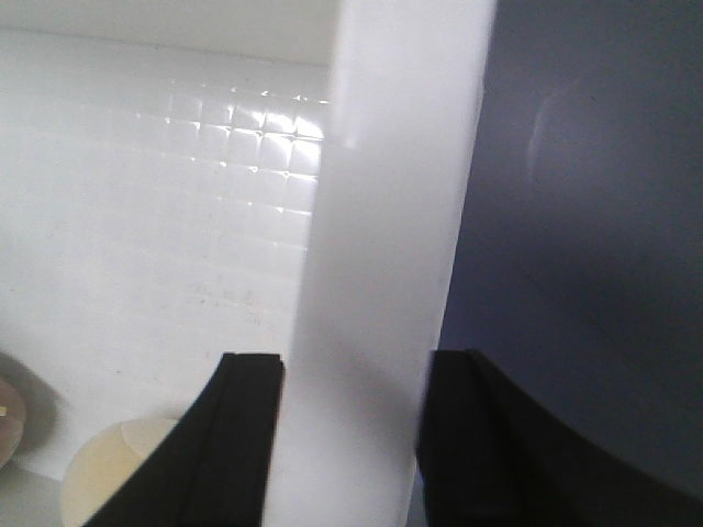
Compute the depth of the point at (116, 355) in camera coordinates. 32.7cm
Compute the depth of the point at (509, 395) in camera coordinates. 9.5cm
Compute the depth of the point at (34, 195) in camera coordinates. 33.1cm
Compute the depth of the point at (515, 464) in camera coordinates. 7.9cm
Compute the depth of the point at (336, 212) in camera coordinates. 9.3cm
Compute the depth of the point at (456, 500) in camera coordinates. 7.4cm
